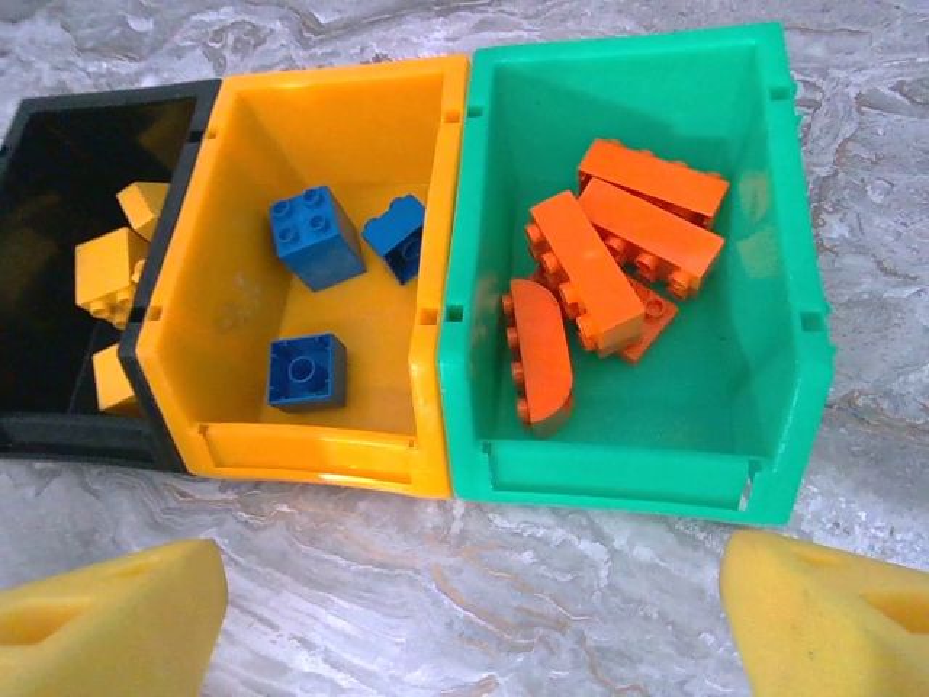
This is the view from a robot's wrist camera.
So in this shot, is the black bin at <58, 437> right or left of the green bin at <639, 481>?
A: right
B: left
B
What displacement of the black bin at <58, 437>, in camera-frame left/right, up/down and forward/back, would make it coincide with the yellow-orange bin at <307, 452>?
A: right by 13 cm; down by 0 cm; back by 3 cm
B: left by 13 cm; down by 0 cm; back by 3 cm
A
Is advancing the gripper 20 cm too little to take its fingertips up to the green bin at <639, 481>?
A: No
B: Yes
A
